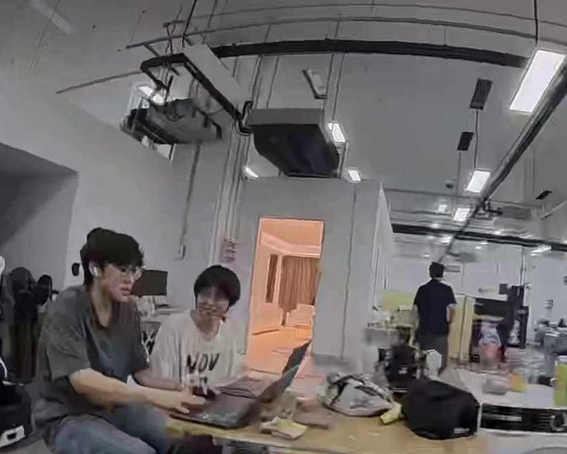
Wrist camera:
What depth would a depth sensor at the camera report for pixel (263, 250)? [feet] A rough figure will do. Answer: 22 feet
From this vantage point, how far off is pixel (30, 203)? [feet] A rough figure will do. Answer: 15 feet
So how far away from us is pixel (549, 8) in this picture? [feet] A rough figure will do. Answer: 13 feet
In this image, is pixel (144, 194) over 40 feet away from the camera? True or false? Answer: false
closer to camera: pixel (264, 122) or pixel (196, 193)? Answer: pixel (264, 122)
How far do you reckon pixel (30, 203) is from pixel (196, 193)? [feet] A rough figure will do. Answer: 8 feet
